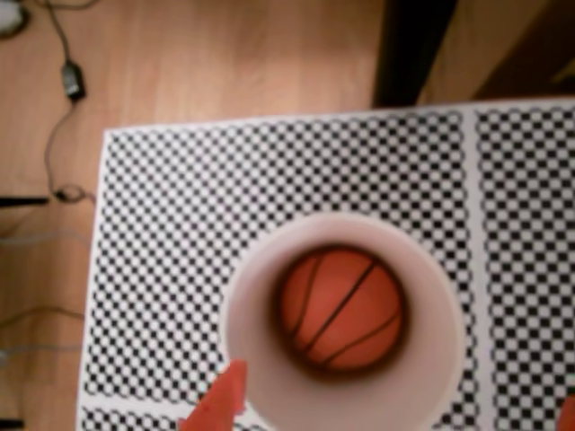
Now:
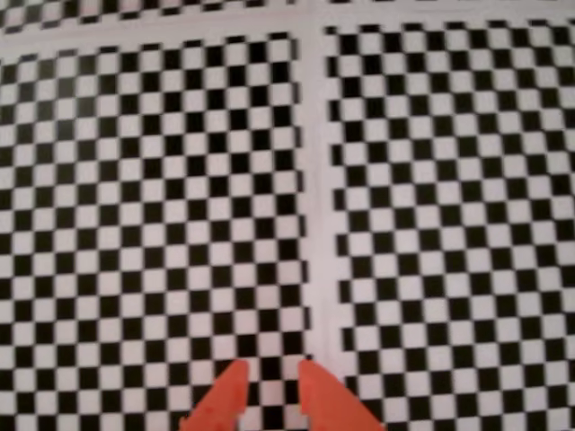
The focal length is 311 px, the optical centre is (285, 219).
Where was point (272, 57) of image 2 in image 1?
out of view
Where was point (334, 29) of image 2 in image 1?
out of view
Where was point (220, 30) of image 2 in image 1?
out of view
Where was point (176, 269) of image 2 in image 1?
out of view
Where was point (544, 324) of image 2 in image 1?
out of view
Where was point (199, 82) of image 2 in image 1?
out of view
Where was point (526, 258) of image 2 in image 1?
out of view
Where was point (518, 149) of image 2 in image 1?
out of view
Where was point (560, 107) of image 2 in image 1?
out of view
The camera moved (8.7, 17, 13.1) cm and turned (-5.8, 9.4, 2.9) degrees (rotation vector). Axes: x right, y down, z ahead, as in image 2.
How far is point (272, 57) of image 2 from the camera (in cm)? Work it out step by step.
Match in image 1: out of view, so can't triangulate
Depth by eye ≈ 8.9 cm
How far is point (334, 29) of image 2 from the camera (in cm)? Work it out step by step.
Match in image 1: out of view, so can't triangulate
Depth by eye ≈ 9.0 cm
